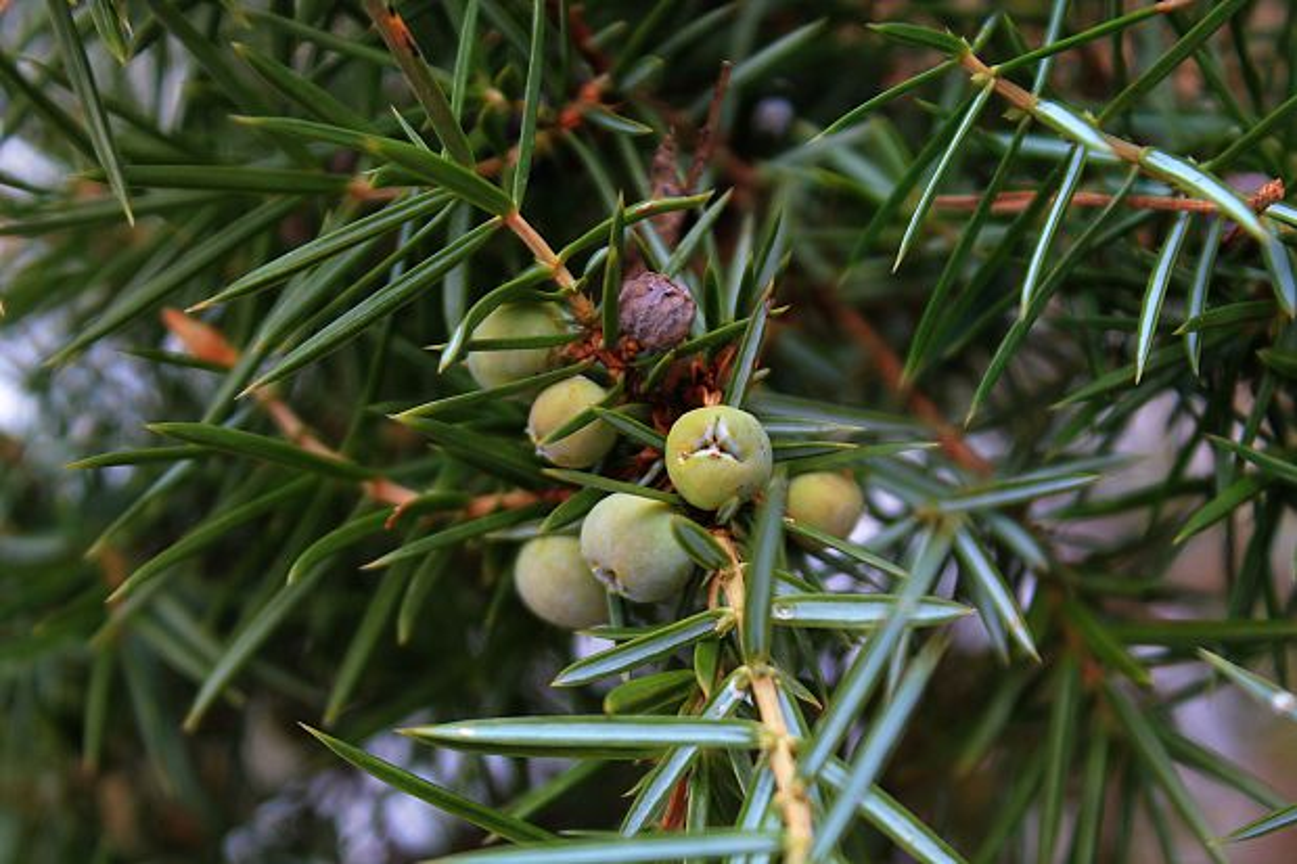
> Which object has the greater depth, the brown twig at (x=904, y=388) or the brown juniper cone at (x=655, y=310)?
The brown twig.
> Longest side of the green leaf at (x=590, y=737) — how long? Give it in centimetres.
1.9 cm.
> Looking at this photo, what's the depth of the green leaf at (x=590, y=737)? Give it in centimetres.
10.2 cm.
